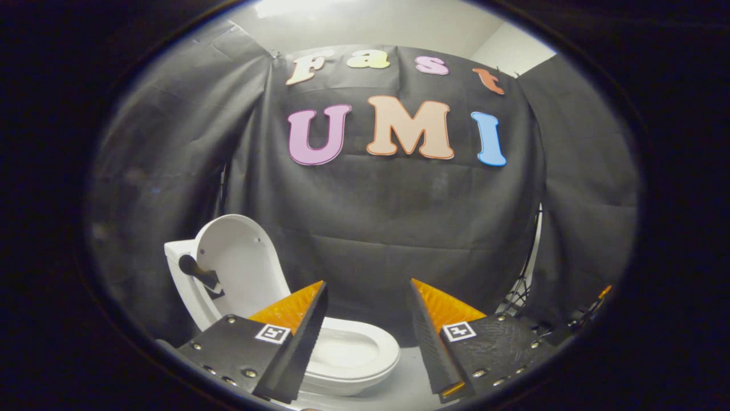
dist the spot at (334, 295) to the spot at (398, 307) (cm):
28.9
the spot at (464, 150) depth (from camera) (cm):
66.1
the spot at (420, 112) camera distance (cm):
65.9
depth to the spot at (342, 286) (cm):
73.9
camera-to-spot at (398, 307) distance (cm):
71.1
point-to-point distance the spot at (342, 286)–the spot at (308, 135) (cm):
77.5
